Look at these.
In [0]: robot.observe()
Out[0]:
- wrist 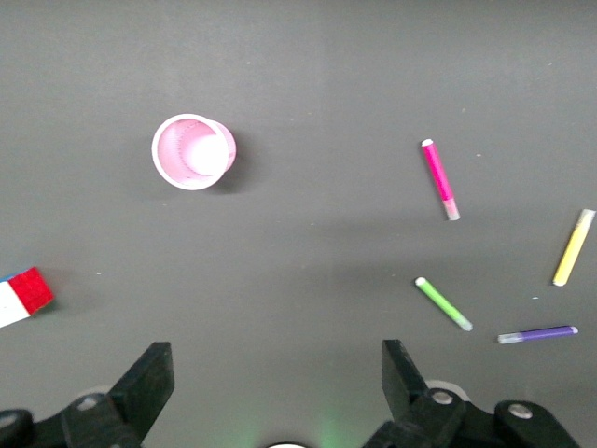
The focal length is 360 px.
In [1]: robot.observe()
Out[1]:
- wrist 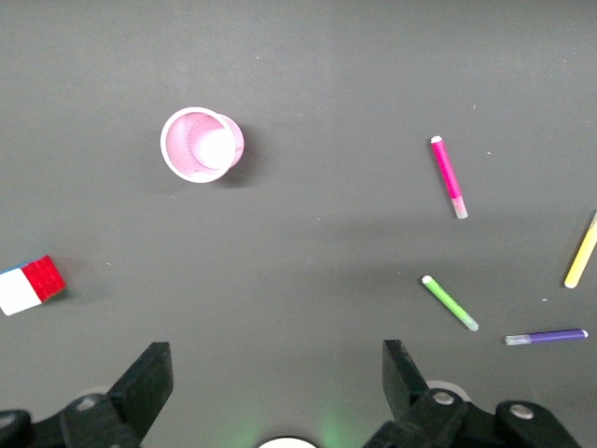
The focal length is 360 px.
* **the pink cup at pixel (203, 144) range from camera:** 0.528m.
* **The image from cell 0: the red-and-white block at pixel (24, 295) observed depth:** 0.522m.
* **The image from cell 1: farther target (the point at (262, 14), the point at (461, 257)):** The point at (461, 257).
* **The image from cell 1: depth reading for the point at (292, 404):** 0.654m.
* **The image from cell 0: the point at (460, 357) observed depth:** 0.636m.
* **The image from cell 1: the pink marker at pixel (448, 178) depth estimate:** 0.536m.
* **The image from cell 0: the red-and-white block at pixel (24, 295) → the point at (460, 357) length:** 0.706m.
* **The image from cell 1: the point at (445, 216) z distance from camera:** 0.562m.
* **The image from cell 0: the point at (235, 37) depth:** 0.490m.
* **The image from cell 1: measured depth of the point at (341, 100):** 0.517m.
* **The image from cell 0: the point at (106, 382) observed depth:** 0.619m.
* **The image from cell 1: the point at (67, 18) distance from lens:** 0.488m.
